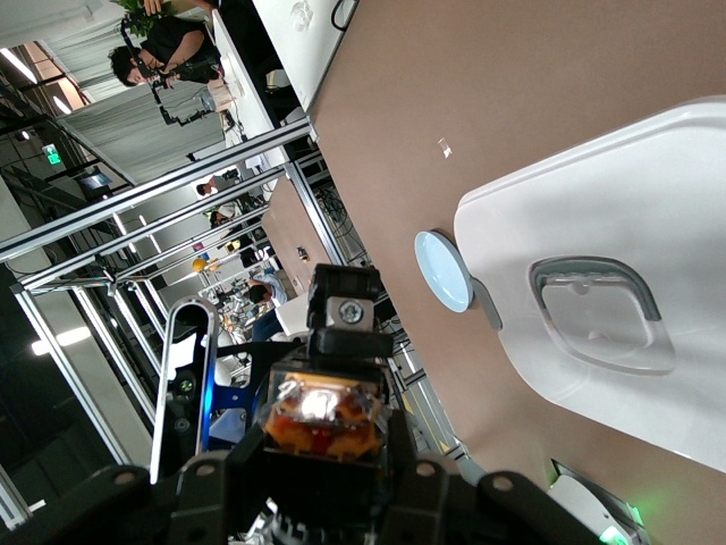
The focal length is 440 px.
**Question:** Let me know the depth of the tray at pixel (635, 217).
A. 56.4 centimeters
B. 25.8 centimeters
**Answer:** B

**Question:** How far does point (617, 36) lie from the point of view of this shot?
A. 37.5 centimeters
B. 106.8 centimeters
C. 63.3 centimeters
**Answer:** A

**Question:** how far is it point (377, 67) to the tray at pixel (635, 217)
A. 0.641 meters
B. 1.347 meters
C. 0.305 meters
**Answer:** A

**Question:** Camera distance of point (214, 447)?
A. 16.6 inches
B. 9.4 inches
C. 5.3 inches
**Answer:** B

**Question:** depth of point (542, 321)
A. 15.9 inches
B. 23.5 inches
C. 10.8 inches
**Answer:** A

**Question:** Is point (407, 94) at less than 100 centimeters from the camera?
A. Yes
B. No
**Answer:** A

